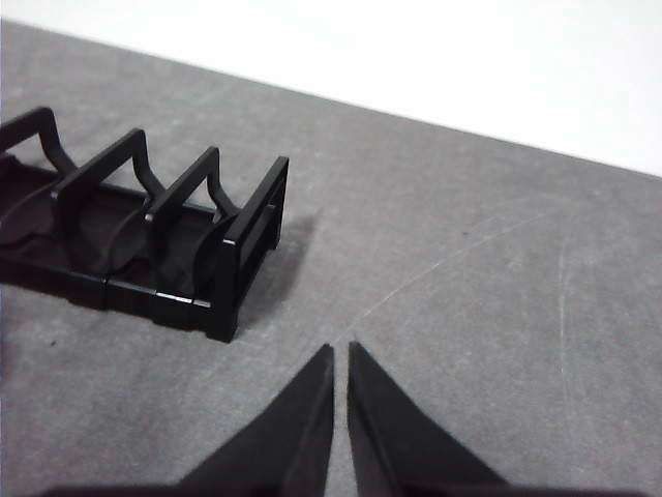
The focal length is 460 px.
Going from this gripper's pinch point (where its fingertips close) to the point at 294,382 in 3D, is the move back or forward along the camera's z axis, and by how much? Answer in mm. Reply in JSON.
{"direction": "back", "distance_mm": 25}

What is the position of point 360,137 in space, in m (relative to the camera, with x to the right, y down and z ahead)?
(0.028, -0.145, 0.616)

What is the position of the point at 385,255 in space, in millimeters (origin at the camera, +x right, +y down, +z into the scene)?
(41, 7, 412)

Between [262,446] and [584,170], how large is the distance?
0.70m

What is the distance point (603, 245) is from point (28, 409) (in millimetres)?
515

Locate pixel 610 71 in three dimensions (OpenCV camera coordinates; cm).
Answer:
(35.5, -22.9, 61.2)

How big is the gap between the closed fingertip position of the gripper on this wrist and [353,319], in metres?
0.22

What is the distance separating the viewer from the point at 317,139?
1.915 feet

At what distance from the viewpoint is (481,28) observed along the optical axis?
607mm

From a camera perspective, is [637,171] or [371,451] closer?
[371,451]

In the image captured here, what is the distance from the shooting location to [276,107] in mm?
644

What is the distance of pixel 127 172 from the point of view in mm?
439

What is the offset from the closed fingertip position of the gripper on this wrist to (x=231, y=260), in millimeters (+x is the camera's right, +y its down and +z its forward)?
(-63, -22, 143)

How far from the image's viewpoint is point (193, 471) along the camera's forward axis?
0.232 ft

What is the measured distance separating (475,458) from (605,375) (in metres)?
0.33

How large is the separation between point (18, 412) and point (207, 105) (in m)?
0.46

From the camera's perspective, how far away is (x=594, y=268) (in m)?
0.46

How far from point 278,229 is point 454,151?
34.3 cm

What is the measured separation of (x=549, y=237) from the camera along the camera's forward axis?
489 millimetres

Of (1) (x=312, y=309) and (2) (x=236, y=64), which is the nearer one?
(1) (x=312, y=309)

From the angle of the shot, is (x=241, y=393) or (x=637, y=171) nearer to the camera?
(x=241, y=393)

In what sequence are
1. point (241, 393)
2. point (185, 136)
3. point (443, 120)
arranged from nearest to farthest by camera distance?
point (241, 393) → point (185, 136) → point (443, 120)

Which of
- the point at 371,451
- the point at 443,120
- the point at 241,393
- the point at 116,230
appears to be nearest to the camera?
the point at 371,451

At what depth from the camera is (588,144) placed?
0.67 m

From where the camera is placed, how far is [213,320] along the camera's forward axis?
294mm

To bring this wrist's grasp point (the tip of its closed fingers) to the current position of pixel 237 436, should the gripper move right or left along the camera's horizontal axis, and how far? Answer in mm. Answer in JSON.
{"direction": "left", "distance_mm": 18}

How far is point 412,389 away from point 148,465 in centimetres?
15.6
